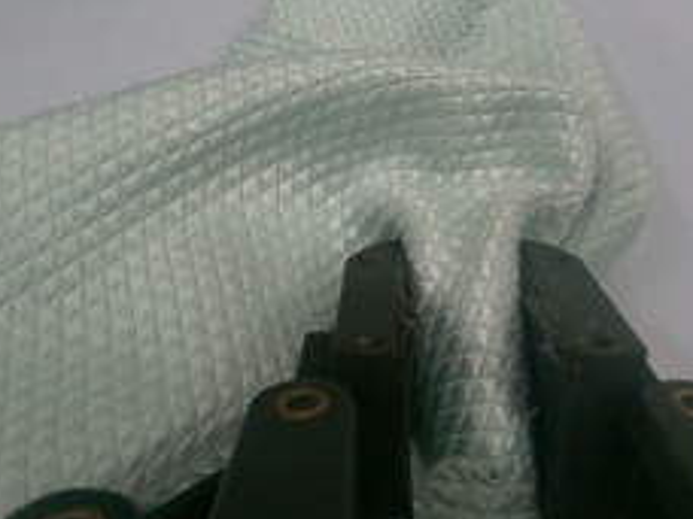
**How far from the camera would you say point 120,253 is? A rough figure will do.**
roughly 4 in

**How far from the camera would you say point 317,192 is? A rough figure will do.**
roughly 4 in

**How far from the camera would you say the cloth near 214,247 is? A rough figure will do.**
roughly 4 in

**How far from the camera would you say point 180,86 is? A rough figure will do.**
roughly 4 in

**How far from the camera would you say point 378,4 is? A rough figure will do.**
roughly 6 in

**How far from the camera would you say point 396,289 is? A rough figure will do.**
roughly 3 in

